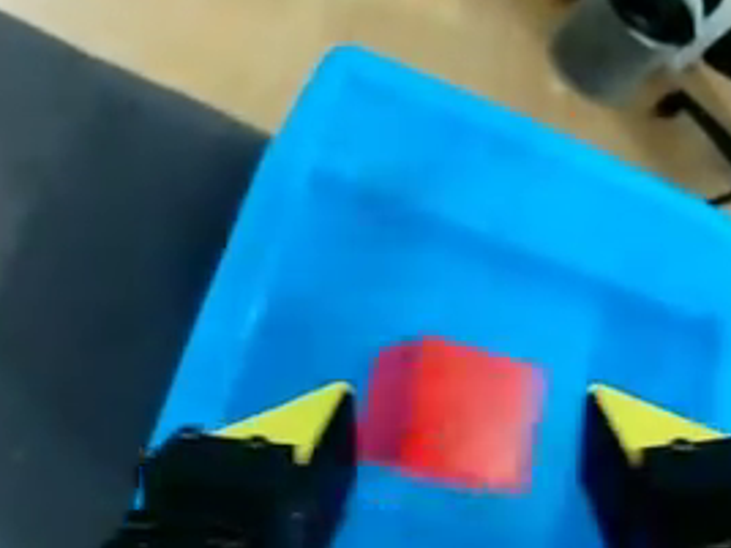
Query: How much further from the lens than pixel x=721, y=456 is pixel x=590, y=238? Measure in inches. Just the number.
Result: 4.9
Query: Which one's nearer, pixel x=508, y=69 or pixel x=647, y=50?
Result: pixel x=647, y=50
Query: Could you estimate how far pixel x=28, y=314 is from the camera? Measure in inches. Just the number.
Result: 7.3
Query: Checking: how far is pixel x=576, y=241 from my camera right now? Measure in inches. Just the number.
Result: 8.3
